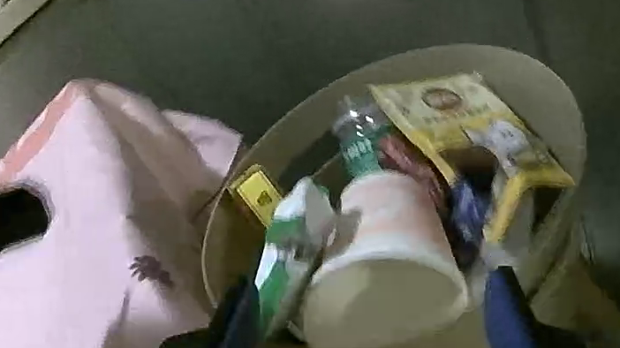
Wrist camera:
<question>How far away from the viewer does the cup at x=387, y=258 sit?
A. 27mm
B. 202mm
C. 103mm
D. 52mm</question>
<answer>B</answer>
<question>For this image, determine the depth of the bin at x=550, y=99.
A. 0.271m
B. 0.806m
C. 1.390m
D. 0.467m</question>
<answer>A</answer>
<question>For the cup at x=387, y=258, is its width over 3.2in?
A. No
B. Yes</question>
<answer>A</answer>
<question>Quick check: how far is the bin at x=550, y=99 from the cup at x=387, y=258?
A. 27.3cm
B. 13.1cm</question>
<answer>B</answer>
